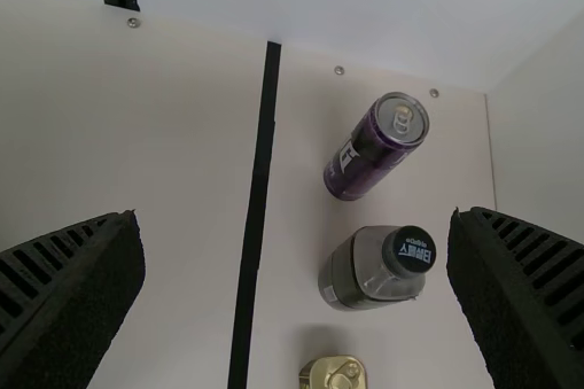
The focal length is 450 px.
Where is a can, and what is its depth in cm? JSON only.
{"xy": [394, 127], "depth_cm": 40.3}
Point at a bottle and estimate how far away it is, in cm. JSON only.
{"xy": [376, 269], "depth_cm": 36.5}
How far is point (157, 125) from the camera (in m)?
0.493
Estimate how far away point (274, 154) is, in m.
0.525
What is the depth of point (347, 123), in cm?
56.9
